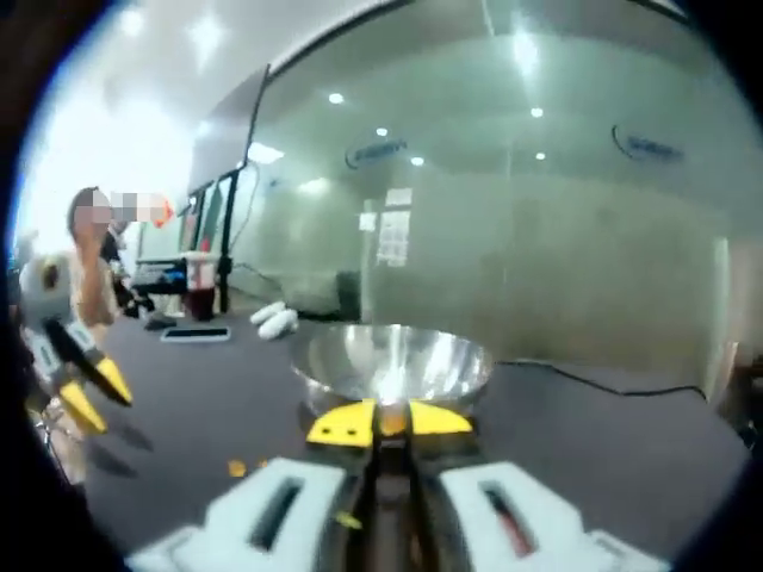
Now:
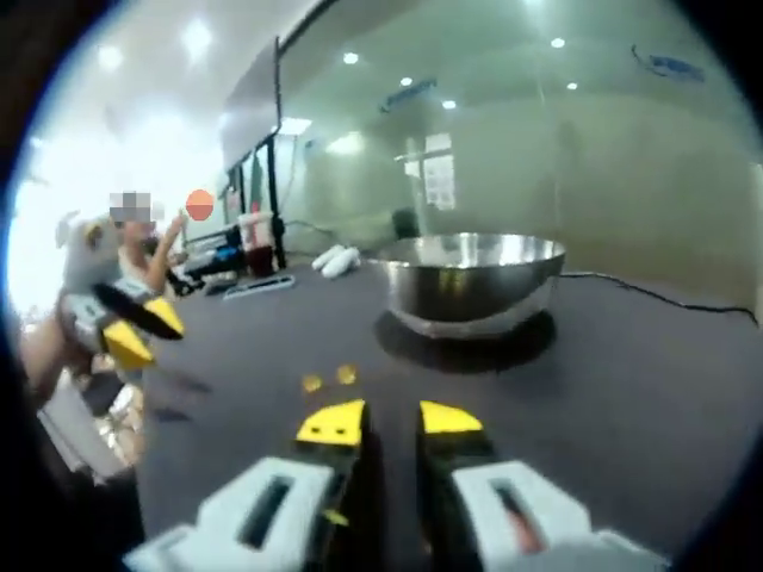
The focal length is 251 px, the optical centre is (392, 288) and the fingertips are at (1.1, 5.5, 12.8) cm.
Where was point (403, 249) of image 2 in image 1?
[333, 339]
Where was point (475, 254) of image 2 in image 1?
[403, 356]
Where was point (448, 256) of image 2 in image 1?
[376, 357]
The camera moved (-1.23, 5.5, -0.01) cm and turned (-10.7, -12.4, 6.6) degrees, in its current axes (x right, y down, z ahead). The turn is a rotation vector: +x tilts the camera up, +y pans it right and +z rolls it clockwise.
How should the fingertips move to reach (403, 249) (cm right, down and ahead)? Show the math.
Same point in image 1: (333, 339)
Lens distortion: small
Without the rotation = (333, 339) rotated by (10.7, 12.4, -6.6) degrees = (392, 294)
Disparity in y = 294 - 249 = 45 px
Pixels from centre = 294 - 288 = 6 px
Depth = (focal length × move down - pixels from centre × move ahead) / disparity = (251 × 5.5 - 6 × (-0.01)) / 45 = (1380.5 - (-0.06)) / 45 = 1380.56 / 45 = 30.7 cm
Right of the camera = (x - centre x) × depth / focal length = (403 - 392) × 30.7 / 251 = 1.3 cm
Down from the camera = (y - centre y) × depth / focal length = (249 - 288) × 30.7 / 251 = -4.8 cm
Offset = (right, down, depth) - fingertips = (1.3, -4.8, 30.7) - (1.1, 5.5, 12.8) = (0.2, -10.3, 17.9) cm
Between the fingers? no
